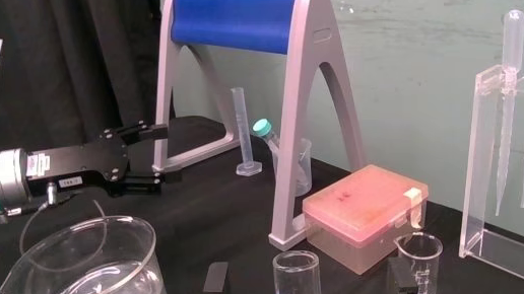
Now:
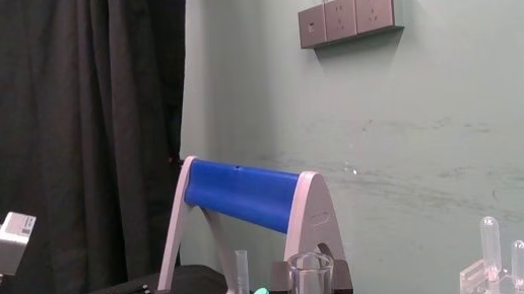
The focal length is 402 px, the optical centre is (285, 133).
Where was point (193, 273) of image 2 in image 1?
[189, 122]
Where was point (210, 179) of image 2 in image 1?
[197, 11]
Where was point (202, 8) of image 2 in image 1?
out of view
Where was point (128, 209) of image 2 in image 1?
[114, 65]
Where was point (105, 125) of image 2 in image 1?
out of view
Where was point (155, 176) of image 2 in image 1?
[137, 29]
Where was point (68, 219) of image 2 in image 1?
[53, 82]
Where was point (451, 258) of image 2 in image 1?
[450, 90]
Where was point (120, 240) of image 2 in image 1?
[111, 99]
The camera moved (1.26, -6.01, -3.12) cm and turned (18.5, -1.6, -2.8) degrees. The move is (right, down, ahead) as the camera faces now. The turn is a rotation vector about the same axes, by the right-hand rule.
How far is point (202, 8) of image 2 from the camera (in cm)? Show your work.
In image 1: out of view, so can't triangulate
Depth: about 135.1 cm
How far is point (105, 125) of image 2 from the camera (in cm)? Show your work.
In image 1: out of view, so can't triangulate
Depth: about 105.9 cm
